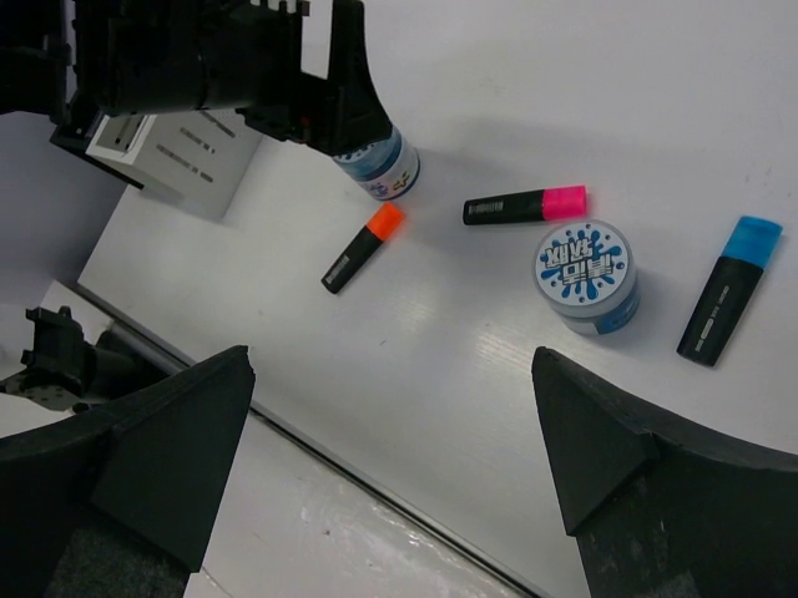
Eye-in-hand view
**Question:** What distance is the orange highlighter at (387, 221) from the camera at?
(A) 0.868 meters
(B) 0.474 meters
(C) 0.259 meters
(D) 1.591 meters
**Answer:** B

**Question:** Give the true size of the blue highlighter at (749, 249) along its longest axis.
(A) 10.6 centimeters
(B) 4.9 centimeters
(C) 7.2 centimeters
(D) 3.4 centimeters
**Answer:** A

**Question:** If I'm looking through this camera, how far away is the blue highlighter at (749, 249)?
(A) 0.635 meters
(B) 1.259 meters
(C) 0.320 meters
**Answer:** C

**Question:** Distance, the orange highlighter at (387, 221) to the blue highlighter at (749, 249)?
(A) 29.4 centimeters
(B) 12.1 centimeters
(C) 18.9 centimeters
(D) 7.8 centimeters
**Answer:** A

